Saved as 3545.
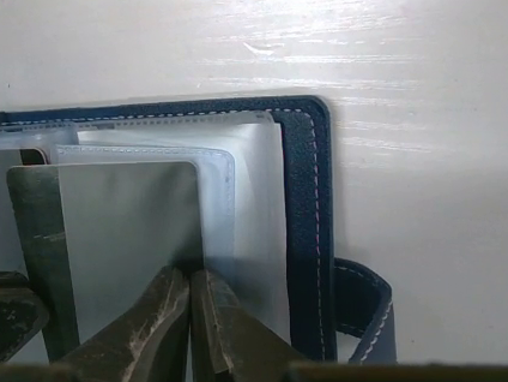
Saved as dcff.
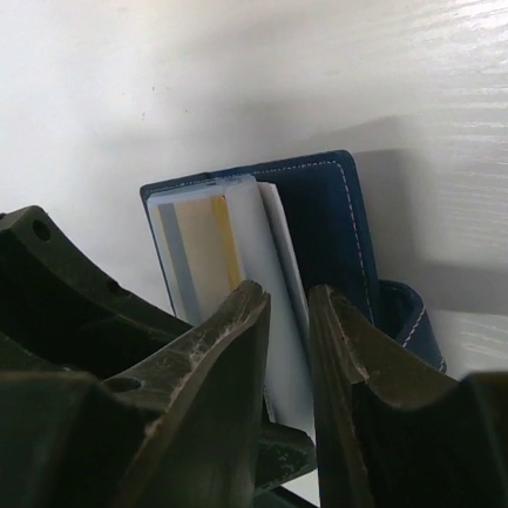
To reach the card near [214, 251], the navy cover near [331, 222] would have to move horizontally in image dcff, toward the left.
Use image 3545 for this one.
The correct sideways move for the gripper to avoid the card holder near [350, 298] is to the left.
